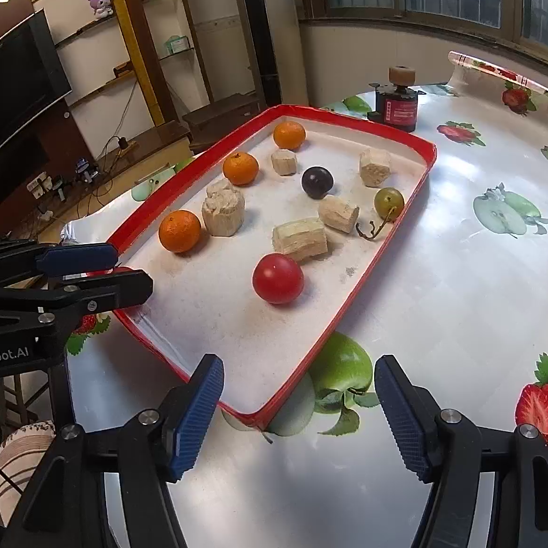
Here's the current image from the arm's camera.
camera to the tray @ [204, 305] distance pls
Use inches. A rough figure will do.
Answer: Approximately 8 inches.
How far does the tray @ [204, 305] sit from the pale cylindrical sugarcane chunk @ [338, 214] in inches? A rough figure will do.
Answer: Approximately 5 inches.
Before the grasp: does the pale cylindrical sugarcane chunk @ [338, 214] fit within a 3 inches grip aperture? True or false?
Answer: True.
